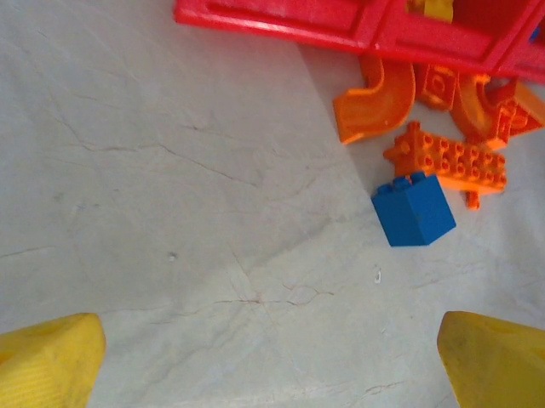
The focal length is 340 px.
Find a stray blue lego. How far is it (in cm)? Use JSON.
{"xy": [414, 210], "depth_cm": 20.5}
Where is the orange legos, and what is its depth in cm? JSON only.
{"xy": [447, 161], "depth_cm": 23.6}
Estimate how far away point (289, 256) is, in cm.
20.2
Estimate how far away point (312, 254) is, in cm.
20.9
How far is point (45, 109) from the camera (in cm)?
16.0
